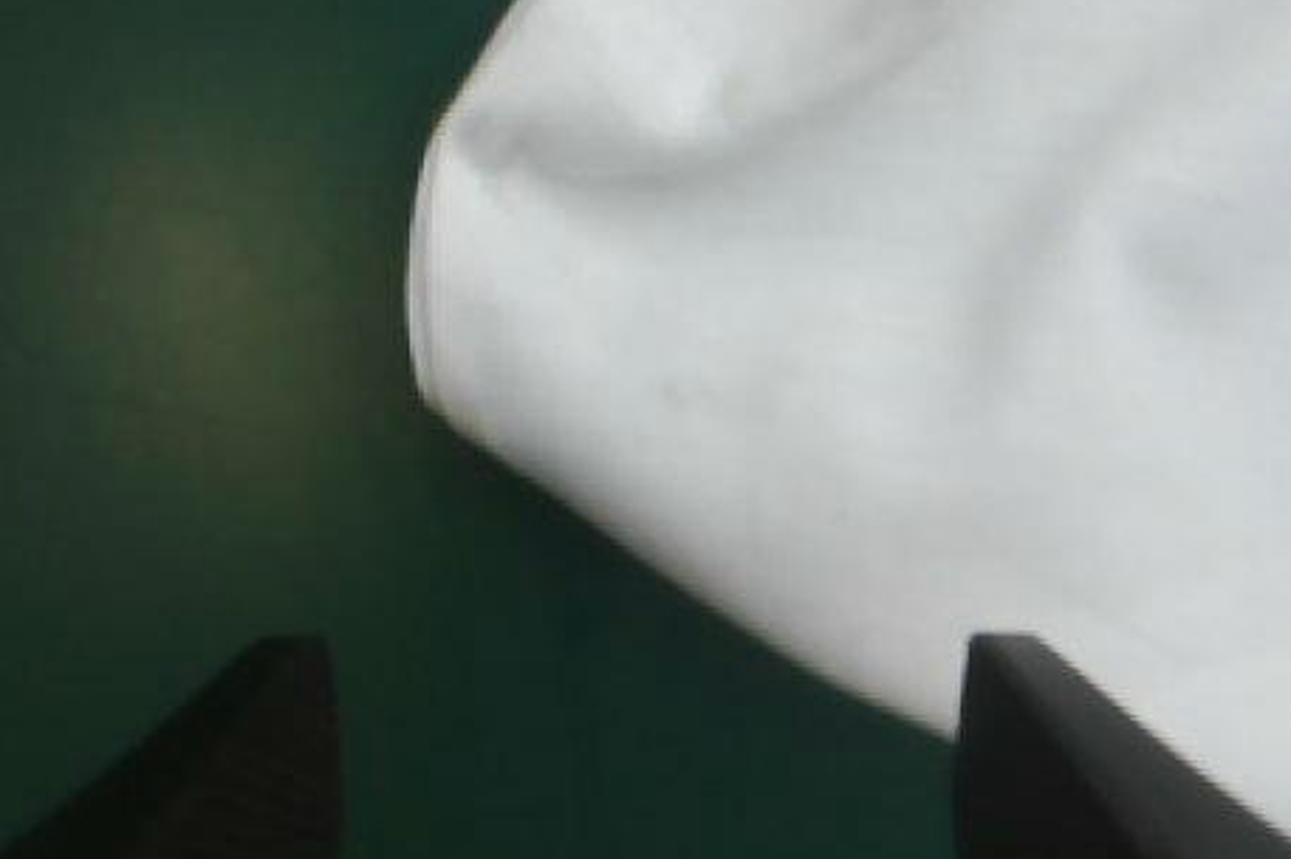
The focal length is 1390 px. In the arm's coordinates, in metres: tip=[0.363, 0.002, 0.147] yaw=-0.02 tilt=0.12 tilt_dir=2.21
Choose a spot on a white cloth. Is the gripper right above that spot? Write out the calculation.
White cloth: pixel (990, 202)
Going straight down, the gripper lands at: (687, 476)
Offset right in the picture ≈ 0.037 m
Offset up in the picture ≈ 0.035 m
Picture right, in the arm's axes = (cos(yaw), sin(yaw)) = (cos(-0.02), sin(-0.02)) = (1.000, -0.020)
Picture up, in the arm's axes = (-sin(yaw), cos(yaw)) = (0.020, 1.000)
Move = offset right × picture right + offset up × picture up = 0.037 × (1.000, -0.020) + 0.035 × (0.020, 1.000) = (0.038, 0.034) m
New position = tip + move = (0.363, 0.002) + (0.038, 0.034) = (0.401, 0.036) m
Distance to move = √(0.038² + 0.034²) = 0.051 m
Lined up (within 0.02 m)? 0.051 ≥ 0.02, so no
